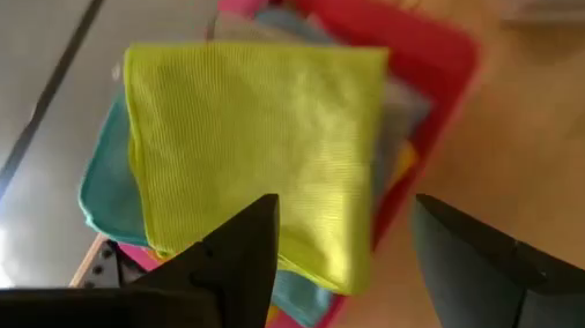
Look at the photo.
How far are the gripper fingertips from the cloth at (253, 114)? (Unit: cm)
12.6
